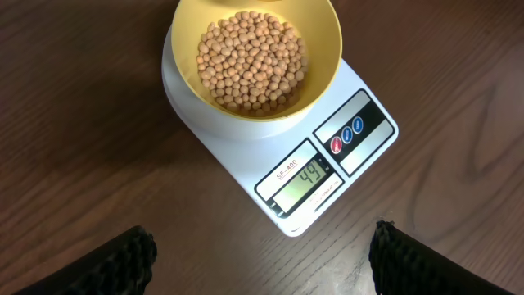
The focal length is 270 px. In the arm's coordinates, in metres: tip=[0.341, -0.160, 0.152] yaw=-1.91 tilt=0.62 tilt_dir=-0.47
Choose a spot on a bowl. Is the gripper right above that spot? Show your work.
Bowl: at (322, 49)
Going straight down, the gripper lands at: (247, 210)
Error right in the picture ≈ 0.054 m
Error up in the picture ≈ 0.127 m
Picture right, in the arm's axes = (cos(yaw), sin(yaw)) = (cos(-1.91), sin(-1.91)) = (-0.333, -0.943)
Picture up, in the arm's axes = (-sin(yaw), cos(yaw)) = (0.943, -0.333)
Move = error right × picture right + error up × picture up = 0.054 × (-0.333, -0.943) + 0.127 × (0.943, -0.333) = (0.102, -0.093) m
Target = tip + move = (0.341, -0.160) + (0.102, -0.093) = (0.443, -0.253) m
Distance to move = √(0.102² + (-0.093)²) = 0.138 m
Lined up (within 0.02 m)? 0.138 ≥ 0.02, so no
